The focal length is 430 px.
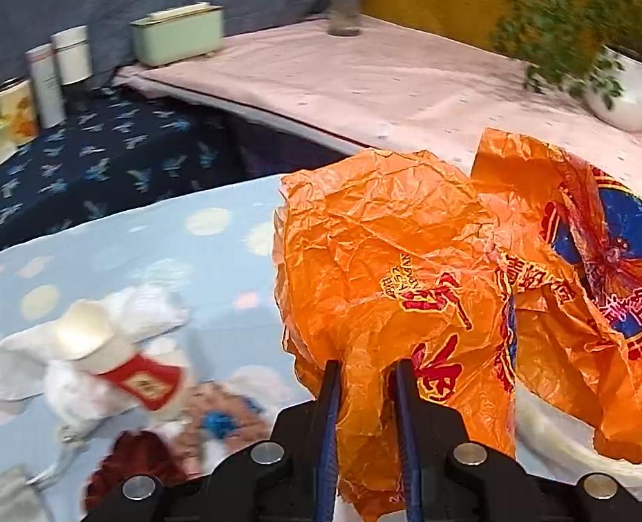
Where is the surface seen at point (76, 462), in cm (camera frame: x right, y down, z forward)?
(-17.7, 14.0, 24.0)

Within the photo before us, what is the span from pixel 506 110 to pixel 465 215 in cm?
58.0

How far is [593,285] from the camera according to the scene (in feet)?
0.465

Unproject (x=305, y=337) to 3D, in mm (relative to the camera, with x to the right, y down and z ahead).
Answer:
(-5, 22, 123)

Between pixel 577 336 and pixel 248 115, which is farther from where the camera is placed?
pixel 248 115

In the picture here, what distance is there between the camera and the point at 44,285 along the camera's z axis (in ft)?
1.218

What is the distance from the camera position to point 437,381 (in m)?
0.132

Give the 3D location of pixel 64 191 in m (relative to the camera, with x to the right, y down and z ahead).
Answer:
(-0.416, -0.109, 0.590)

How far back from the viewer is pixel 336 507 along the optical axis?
0.739ft

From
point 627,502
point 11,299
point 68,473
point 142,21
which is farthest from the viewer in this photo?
point 142,21

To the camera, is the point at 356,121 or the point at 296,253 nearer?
the point at 296,253

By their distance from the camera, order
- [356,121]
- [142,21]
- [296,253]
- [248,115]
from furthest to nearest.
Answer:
[142,21] → [248,115] → [356,121] → [296,253]

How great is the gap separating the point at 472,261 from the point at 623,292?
0.205ft

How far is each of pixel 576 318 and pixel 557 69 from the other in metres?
0.641

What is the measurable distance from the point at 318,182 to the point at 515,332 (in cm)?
9.1

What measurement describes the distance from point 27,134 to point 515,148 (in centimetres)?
95.9

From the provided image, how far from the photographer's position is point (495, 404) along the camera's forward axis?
0.455 ft

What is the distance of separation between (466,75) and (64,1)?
2.952 ft

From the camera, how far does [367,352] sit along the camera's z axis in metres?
0.113

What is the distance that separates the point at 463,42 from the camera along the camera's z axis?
1.020 meters

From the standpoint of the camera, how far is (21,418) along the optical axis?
0.261 m

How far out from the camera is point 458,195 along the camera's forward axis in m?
0.147

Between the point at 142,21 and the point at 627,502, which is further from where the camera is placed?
the point at 142,21
